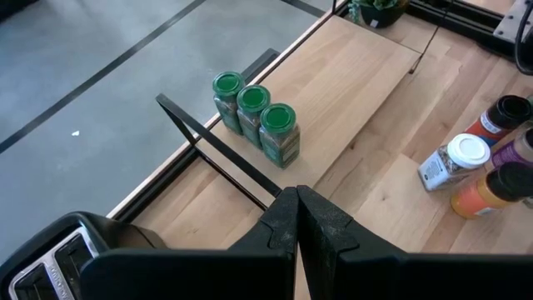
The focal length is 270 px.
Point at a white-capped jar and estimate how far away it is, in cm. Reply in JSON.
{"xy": [460, 157], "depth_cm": 33.8}
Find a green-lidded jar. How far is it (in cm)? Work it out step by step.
Pixel: (280, 128)
Edge pixels: (259, 135), (299, 135)
Span in pixels = 299 − 259 = 40 px
Real span ≈ 5.2 cm
Distance = focal length × real span / span in pixels = 270 × 5.2 / 40 = 35.1 cm
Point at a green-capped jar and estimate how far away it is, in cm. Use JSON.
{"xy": [228, 82], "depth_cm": 36.5}
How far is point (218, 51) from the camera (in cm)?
169.3
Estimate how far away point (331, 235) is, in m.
0.065
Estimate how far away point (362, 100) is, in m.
0.463
